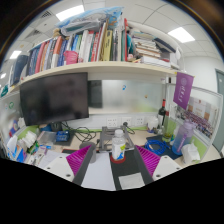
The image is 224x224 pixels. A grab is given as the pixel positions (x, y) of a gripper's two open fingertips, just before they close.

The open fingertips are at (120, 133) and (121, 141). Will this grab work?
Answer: Yes

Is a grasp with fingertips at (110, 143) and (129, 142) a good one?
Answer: No

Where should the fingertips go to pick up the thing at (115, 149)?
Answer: [[112, 136], [125, 136]]

